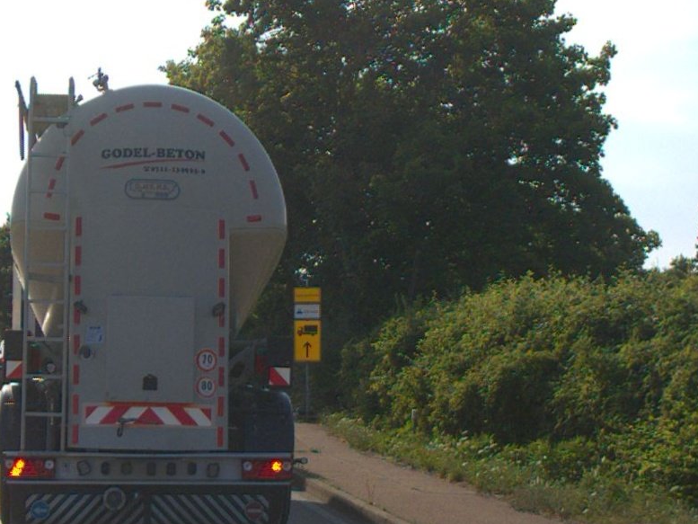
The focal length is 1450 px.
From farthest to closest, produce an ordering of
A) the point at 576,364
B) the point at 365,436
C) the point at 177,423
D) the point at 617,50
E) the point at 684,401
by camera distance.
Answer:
the point at 617,50 > the point at 365,436 > the point at 576,364 > the point at 684,401 > the point at 177,423

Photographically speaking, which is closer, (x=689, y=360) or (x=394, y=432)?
(x=689, y=360)

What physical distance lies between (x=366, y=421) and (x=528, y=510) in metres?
9.68

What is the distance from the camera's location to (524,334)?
1935 cm

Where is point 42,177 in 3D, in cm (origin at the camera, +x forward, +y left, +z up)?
(1220, 260, 70)

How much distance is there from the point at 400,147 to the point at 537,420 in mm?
16117

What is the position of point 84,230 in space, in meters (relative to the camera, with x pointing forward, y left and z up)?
(12.10, 2.22, 0.26)

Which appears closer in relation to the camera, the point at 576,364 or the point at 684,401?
the point at 684,401

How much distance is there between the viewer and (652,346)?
15597mm

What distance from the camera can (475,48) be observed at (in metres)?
35.0

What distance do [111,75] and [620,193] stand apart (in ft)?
79.8

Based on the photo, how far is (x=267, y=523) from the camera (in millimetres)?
11958

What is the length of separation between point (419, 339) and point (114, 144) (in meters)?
14.3

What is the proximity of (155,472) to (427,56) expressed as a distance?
25330 millimetres

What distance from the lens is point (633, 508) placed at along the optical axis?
13260 millimetres

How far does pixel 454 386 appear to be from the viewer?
20339mm

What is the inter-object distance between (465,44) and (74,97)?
23496 millimetres

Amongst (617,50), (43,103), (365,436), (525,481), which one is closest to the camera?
(43,103)

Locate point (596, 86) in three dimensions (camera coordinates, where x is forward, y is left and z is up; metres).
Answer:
(39.79, -6.48, 4.39)

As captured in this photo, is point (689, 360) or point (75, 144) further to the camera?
point (689, 360)

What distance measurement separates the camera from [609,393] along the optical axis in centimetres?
1597

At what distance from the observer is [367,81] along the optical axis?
34.6 metres

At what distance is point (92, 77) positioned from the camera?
1256cm
